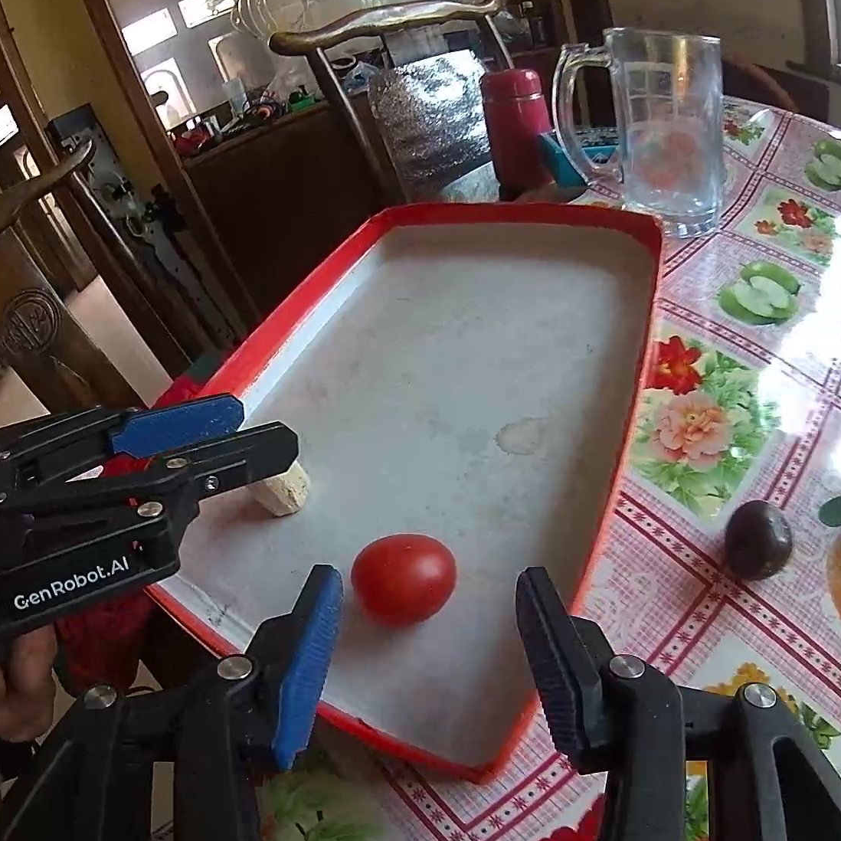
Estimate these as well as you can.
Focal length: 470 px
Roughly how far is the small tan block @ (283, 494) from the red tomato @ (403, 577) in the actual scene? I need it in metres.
About 0.077 m, straight-line.
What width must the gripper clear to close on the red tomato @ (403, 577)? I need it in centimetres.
3.3 cm or so.
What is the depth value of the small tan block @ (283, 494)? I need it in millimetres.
The camera is 192 mm from the small tan block @ (283, 494).
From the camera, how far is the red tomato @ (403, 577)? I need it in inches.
Maybe 5.5 in.
